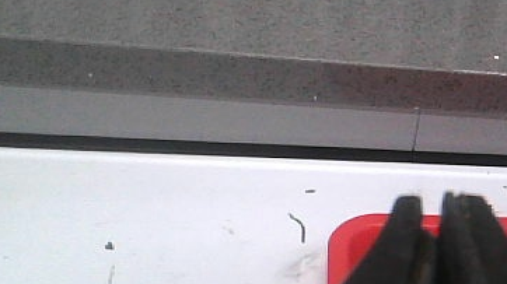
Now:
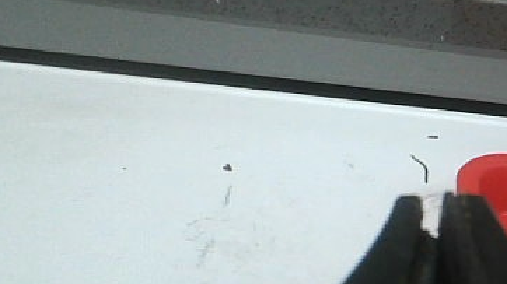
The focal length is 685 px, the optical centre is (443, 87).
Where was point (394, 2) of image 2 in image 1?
[266, 68]
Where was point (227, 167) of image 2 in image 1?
[109, 245]
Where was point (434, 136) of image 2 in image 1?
[311, 190]
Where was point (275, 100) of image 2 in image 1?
[155, 164]
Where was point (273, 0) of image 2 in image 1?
[147, 72]
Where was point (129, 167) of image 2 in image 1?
[10, 255]
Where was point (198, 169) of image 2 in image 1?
[80, 251]
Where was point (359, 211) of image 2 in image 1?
[239, 281]
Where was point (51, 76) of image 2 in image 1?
out of view
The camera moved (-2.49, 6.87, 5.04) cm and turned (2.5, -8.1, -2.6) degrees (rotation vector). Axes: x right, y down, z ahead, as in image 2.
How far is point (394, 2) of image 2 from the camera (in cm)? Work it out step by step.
Same point in image 1: (266, 68)
Lens distortion: small
Without the rotation = (266, 68) rotated by (-2.5, 8.1, 2.6) degrees = (367, 92)
Shift in y = 92 - 2 = 90 px
Pixels from centre = 92 - 87 = 5 px
Depth = (focal length * move down - pixels from centre * move ahead) / shift = (685 * 6.87 - 5 * 5.04) / 90 = (4705.95 - 25.2) / 90 = 4680.75 / 90 = 52.0 cm
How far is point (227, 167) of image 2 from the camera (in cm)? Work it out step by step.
Same point in image 1: (109, 245)
Lens distortion: small
Without the rotation = (109, 245) rotated by (-2.5, 8.1, 2.6) degrees = (212, 254)
Shift in y = 254 - 167 = 87 px
Pixels from centre = 254 - 87 = 167 px
Depth = (focal length * move down - pixels from centre * move ahead) / shift = (685 * 6.87 - 167 * 5.04) / 87 = (4705.95 - 841.68) / 87 = 3864.27 / 87 = 44.4 cm
